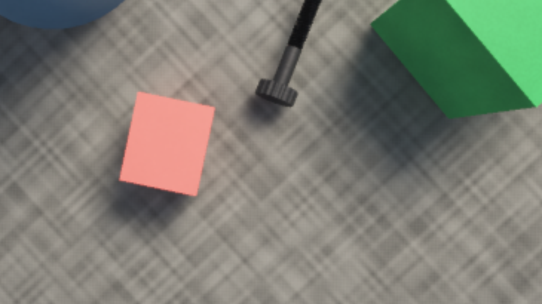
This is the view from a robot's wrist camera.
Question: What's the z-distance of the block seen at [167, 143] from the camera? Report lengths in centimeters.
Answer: roughly 14.6 cm

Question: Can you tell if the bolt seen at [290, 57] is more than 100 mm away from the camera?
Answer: yes

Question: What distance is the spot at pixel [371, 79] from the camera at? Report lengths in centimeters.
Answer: roughly 17.9 cm

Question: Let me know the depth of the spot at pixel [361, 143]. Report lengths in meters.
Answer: roughly 0.178 m

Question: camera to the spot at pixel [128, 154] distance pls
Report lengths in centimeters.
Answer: roughly 14.4 cm

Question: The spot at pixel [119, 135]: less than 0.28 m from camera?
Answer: yes

